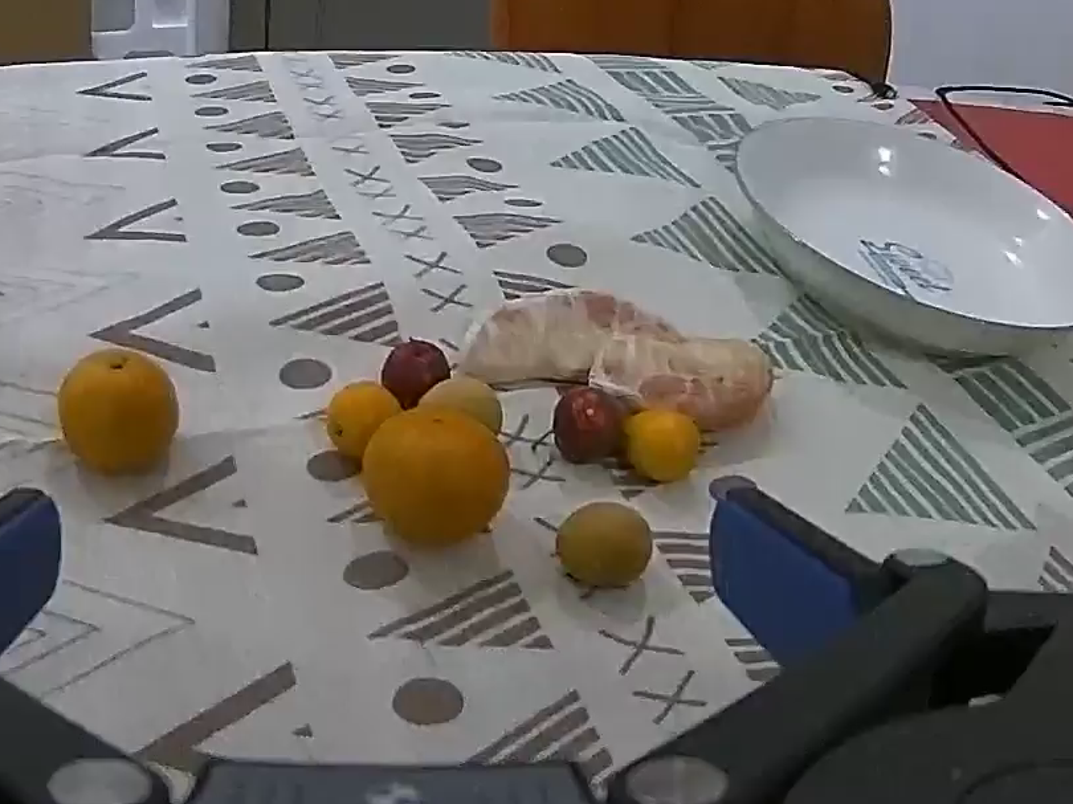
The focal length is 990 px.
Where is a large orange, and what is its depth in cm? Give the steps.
Pixel: (435, 468)
Opposite edges: (362, 477), (508, 477)
Size in pixels = 508 − 362 = 146 px
Physical size ≈ 4.2 cm
Depth = focal length × physical size / size in pixels = 990 × 4.2 / 146 = 28.5 cm
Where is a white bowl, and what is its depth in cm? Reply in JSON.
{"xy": [898, 229], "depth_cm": 47.5}
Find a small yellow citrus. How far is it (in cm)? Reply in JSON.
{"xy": [663, 444], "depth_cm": 30.8}
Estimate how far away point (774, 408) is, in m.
0.35
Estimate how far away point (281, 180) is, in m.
0.47
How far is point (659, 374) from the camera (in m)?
0.33
